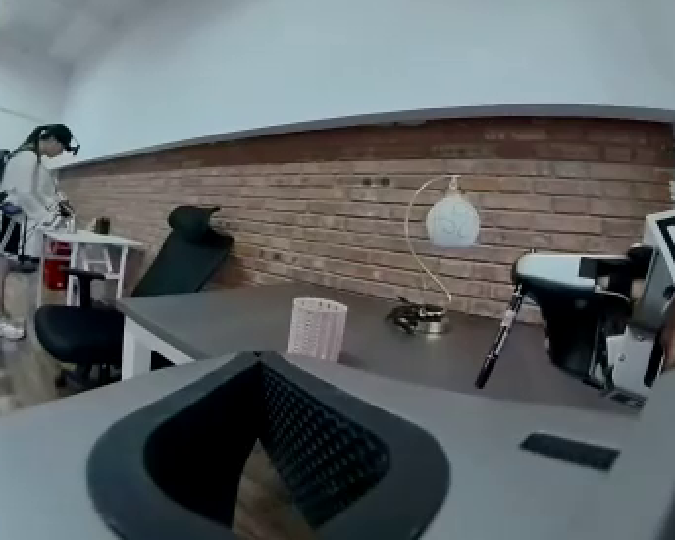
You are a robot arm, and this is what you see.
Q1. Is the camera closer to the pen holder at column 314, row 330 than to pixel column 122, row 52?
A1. yes

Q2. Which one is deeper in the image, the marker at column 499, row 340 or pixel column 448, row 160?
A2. pixel column 448, row 160

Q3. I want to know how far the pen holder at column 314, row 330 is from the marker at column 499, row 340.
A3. roughly 259 mm

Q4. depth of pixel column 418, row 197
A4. roughly 1120 mm

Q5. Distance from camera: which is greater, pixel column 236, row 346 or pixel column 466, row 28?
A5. pixel column 466, row 28

